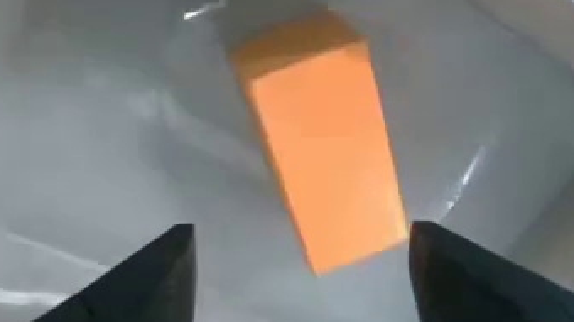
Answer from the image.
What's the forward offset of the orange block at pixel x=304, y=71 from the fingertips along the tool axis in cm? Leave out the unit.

3.0

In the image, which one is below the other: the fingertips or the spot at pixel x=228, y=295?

The spot at pixel x=228, y=295.

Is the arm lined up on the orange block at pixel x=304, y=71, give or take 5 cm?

Yes.

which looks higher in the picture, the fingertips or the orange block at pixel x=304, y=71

The orange block at pixel x=304, y=71.

